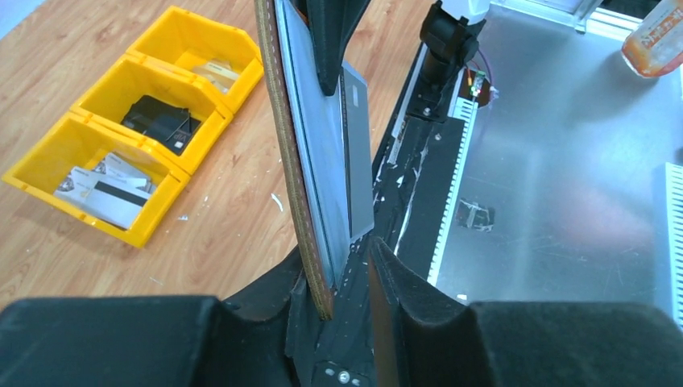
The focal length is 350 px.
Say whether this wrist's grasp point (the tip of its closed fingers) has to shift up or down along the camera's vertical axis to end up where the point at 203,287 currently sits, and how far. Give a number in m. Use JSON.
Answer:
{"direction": "down", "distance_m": 0.103}

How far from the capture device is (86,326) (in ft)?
0.11

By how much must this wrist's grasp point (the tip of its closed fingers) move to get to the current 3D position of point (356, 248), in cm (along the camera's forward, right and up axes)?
(35.3, 1.3, -5.6)

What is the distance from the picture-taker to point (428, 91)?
2.030ft

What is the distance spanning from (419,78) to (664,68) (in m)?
0.46

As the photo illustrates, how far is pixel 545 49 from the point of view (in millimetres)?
693

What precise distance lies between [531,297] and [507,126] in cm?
29.3

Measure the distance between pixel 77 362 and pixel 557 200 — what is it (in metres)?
0.63

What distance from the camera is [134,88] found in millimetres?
554

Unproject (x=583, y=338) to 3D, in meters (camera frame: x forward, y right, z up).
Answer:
(0.033, 0.023, -0.014)

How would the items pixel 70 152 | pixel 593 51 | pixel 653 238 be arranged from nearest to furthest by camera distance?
pixel 70 152 < pixel 653 238 < pixel 593 51

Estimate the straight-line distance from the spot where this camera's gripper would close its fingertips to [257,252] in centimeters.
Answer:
36.8

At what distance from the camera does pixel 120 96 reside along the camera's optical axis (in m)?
0.54

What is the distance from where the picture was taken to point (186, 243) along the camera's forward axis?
0.49 metres

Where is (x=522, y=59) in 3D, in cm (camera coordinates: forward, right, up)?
(67.7, 34.3, 27.1)

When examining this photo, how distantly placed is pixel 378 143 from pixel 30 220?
0.52 metres

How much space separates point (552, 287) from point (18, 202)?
77.8 centimetres

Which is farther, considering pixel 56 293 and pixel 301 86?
pixel 56 293

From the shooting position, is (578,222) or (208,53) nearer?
(578,222)

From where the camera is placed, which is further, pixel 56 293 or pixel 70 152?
pixel 70 152

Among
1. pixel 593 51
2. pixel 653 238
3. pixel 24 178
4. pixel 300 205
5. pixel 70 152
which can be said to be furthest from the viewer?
pixel 593 51

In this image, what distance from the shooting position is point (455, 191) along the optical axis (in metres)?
0.55

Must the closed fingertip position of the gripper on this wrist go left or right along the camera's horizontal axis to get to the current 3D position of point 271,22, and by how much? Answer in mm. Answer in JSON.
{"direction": "left", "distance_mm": 21}

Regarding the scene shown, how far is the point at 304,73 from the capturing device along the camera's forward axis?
0.12 m

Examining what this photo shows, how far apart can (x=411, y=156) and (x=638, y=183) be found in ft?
1.27

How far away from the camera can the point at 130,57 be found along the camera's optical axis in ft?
1.70

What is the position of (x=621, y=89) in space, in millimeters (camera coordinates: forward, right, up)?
(661, 527, 208)
